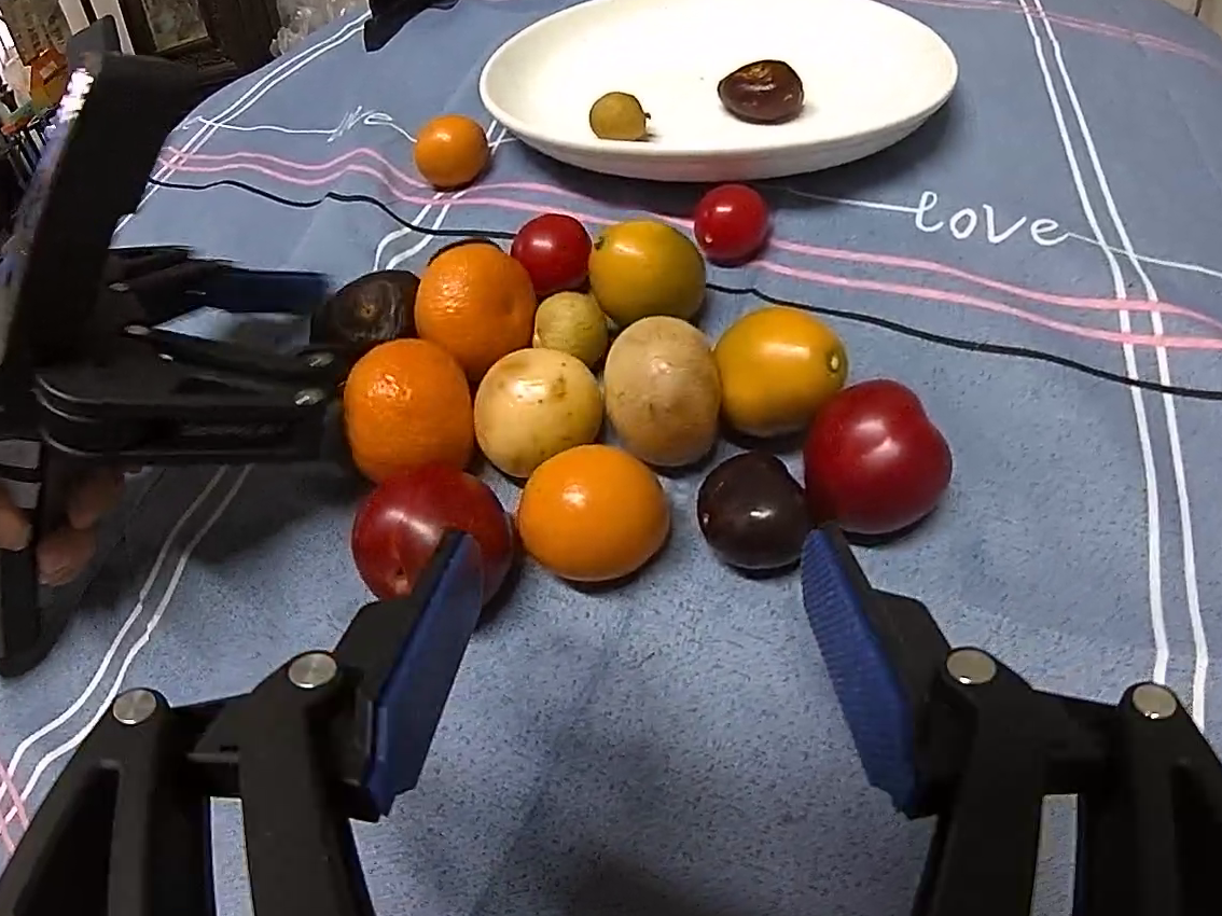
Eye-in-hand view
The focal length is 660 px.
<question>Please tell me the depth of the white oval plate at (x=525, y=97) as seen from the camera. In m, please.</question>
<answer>0.347 m</answer>
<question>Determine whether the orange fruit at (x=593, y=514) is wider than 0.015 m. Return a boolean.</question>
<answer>true</answer>
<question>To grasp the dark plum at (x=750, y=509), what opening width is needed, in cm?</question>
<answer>2.7 cm</answer>
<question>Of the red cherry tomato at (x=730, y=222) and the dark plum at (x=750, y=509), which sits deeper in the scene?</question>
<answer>the red cherry tomato</answer>
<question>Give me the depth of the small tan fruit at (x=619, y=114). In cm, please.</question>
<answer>29.0 cm</answer>
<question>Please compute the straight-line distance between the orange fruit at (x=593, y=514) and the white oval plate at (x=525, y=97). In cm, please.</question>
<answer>27.5 cm</answer>
